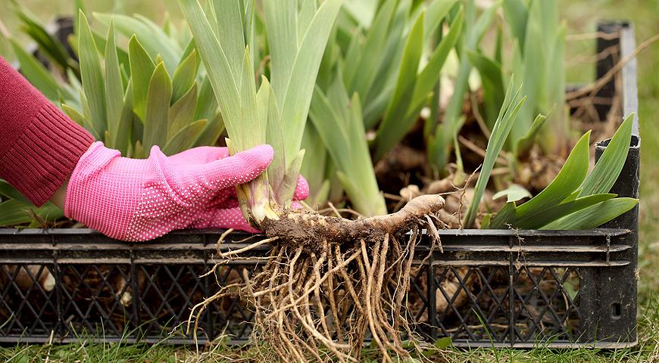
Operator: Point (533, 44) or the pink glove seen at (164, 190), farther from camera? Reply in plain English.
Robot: Point (533, 44), I'd say.
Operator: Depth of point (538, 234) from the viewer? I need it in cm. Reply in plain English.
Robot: It's 84.2 cm away.
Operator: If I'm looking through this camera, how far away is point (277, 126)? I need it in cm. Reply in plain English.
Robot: It's 84.6 cm away.
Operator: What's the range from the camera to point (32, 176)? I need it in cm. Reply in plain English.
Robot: 84.5 cm.
